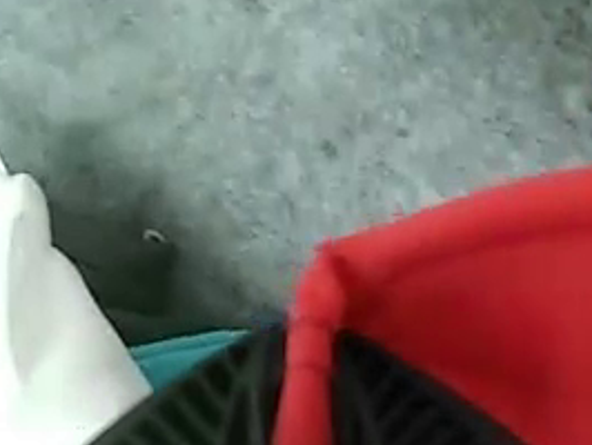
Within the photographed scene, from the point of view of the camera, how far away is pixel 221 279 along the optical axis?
219mm

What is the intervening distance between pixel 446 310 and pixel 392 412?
0.119 ft

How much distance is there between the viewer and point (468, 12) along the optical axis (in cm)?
19.3

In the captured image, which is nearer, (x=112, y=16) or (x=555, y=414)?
(x=555, y=414)

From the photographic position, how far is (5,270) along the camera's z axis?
0.611 ft

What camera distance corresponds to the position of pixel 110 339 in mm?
189

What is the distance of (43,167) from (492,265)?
11.5 cm

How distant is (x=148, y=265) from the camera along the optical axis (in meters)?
0.222

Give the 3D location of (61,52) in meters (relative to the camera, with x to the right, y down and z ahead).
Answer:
(-0.050, -0.036, 0.216)

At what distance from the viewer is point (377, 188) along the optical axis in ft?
0.675

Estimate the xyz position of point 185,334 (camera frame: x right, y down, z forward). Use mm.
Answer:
(-24, 24, 220)

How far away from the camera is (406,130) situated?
0.661ft

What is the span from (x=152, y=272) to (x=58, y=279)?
0.035 m

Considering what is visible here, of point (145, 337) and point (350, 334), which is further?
point (145, 337)

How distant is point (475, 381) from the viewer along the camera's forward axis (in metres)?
0.153

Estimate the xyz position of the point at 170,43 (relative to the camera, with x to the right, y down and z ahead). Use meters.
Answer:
(-0.026, -0.037, 0.209)

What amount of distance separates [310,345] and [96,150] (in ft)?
0.338

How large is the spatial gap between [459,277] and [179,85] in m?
0.087

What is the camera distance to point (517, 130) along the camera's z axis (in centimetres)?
19.6

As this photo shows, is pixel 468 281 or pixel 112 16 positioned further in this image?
pixel 112 16

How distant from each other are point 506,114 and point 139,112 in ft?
0.252
